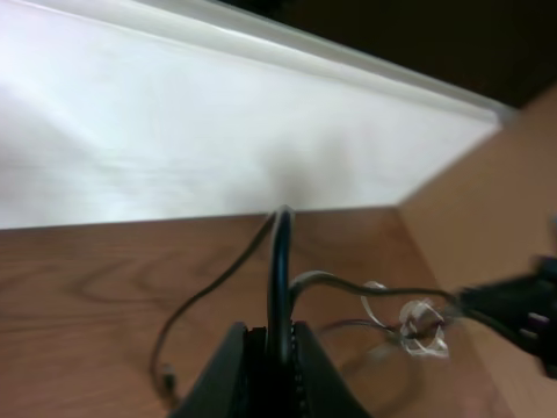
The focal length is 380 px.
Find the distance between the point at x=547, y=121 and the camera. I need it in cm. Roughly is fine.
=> The camera is 83 cm from the point at x=547, y=121.
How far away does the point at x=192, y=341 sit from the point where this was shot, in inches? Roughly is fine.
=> About 23 in.
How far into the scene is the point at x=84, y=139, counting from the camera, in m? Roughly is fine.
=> It's 0.43 m away.
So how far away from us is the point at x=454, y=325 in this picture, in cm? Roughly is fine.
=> The point at x=454, y=325 sits about 98 cm away.
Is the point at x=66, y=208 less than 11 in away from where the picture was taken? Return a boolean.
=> false
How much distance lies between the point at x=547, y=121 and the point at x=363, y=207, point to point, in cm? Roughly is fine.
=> Roughly 46 cm.
